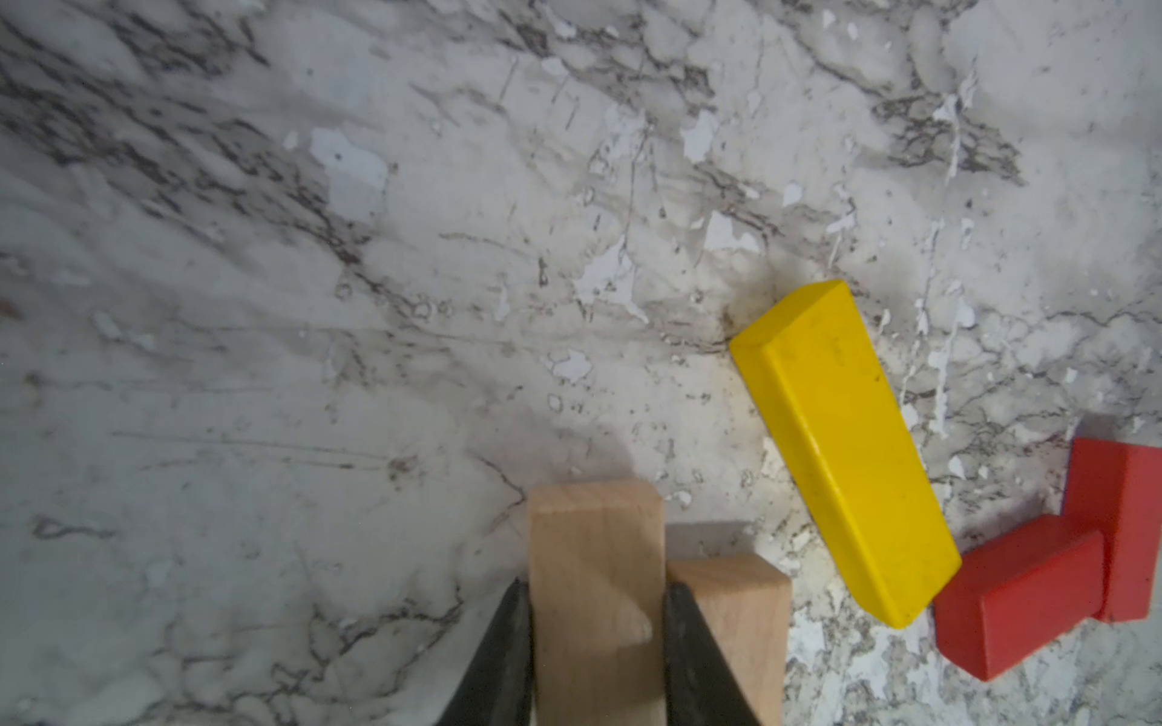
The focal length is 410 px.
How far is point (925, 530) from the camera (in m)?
0.117
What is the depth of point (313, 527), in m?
0.084
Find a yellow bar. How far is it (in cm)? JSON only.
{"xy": [805, 354], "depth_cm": 10.0}
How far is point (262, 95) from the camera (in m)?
0.077
